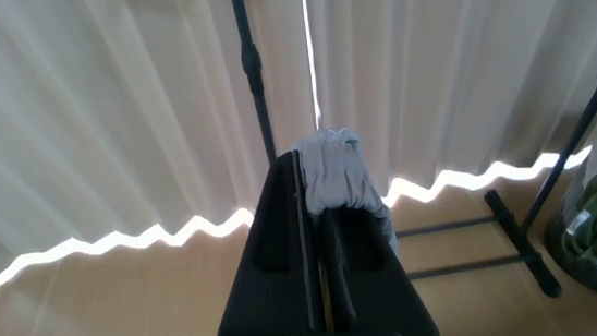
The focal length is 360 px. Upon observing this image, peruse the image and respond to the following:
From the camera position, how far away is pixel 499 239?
48.83 inches

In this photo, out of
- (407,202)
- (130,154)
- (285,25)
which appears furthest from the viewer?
(407,202)

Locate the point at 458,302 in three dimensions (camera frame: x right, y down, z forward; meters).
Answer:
(0.494, 0.418, 1.111)

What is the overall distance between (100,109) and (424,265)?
1.123 meters

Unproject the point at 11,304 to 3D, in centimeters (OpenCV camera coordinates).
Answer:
(-110.1, 52.5, 128.8)

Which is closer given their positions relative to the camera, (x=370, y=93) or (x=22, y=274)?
(x=370, y=93)

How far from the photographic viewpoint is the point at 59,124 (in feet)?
3.246

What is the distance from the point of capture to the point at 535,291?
3.613 ft

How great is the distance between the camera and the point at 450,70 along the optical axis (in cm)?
104.2

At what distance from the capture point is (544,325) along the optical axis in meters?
1.033

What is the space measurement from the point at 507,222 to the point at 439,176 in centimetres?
27.2

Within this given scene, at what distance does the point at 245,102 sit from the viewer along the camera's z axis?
3.399 feet

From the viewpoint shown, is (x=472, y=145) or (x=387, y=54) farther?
(x=472, y=145)

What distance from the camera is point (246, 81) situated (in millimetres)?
991

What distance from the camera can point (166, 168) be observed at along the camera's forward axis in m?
1.219

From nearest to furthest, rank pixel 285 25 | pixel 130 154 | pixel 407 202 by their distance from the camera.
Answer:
pixel 285 25
pixel 130 154
pixel 407 202

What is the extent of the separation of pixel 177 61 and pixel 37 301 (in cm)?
110.2

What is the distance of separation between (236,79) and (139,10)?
28.2cm

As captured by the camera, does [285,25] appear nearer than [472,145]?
Yes

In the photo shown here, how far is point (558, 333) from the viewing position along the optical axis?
1014 millimetres

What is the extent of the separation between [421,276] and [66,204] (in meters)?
1.257

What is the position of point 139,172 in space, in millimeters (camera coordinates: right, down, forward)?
(-537, 17, 1186)

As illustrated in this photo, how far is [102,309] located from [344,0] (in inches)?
50.51
